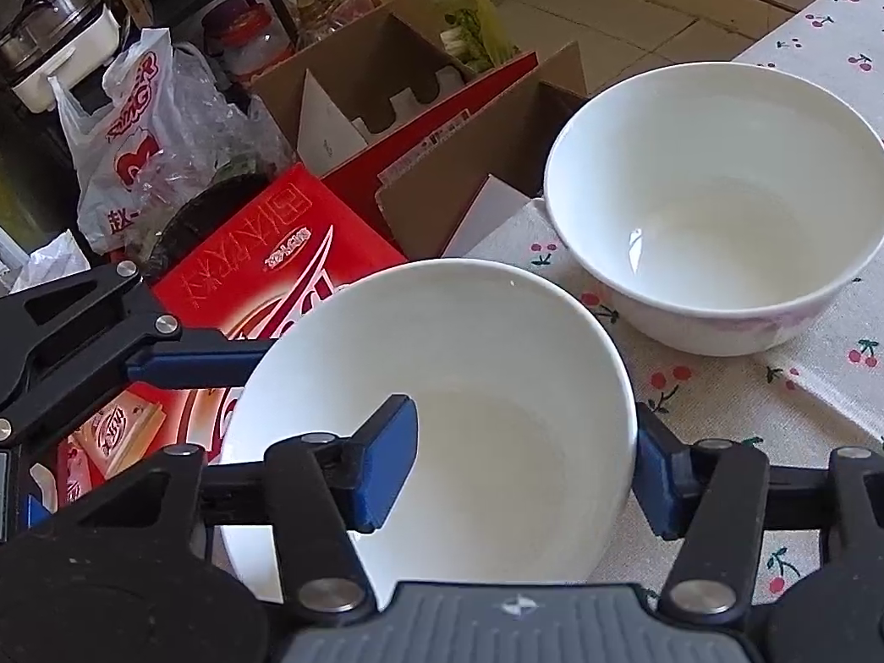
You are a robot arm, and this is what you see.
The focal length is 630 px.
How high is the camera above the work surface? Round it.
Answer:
0.19 meters
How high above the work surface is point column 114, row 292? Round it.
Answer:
0.09 meters
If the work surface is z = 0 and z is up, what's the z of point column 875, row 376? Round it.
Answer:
0.00 meters
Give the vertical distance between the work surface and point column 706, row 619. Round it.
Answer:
0.13 meters
